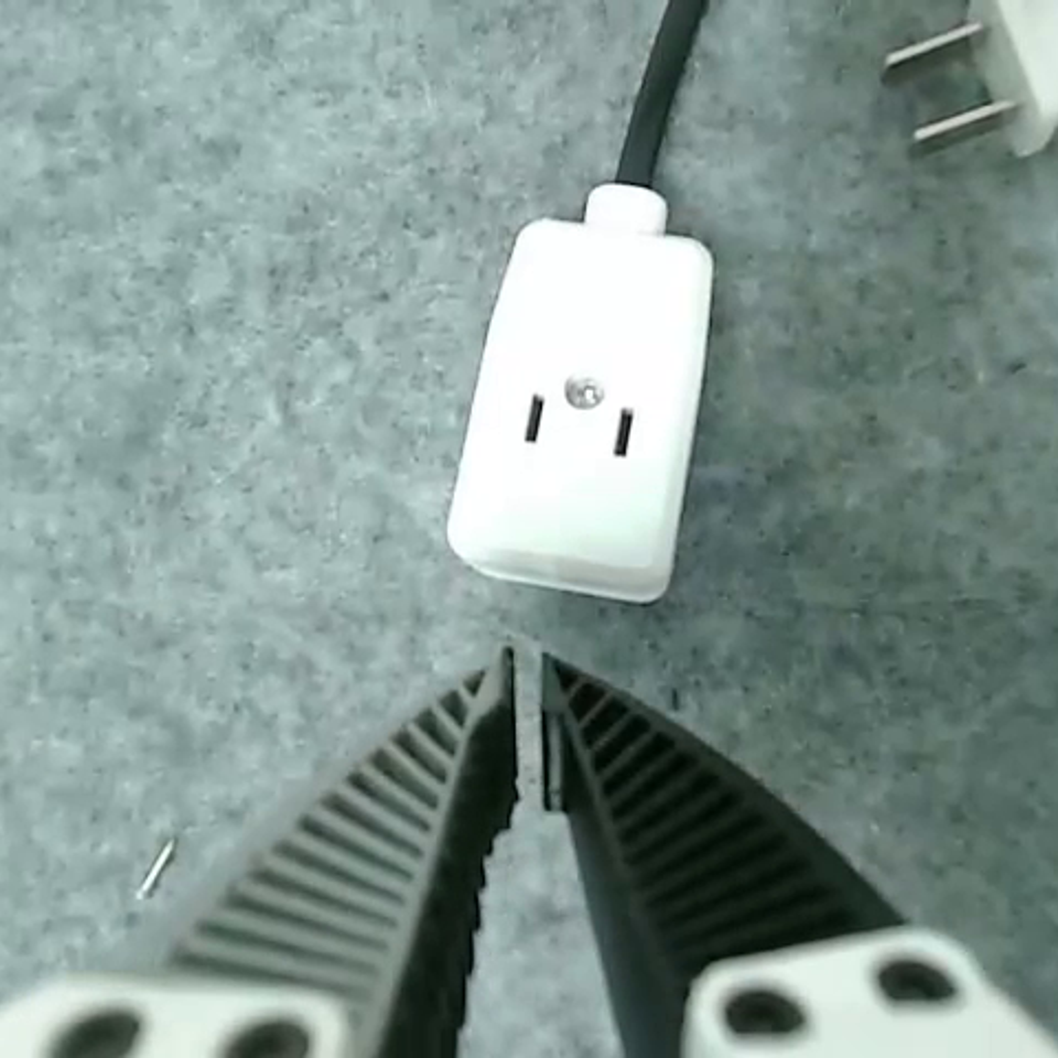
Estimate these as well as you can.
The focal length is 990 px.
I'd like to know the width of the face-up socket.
A gripper closing on the face-up socket needs an opening of about 30 millimetres.

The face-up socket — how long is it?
From one end to the other, the face-up socket is roughly 58 millimetres.

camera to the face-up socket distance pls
The camera depth at the face-up socket is 131 millimetres.

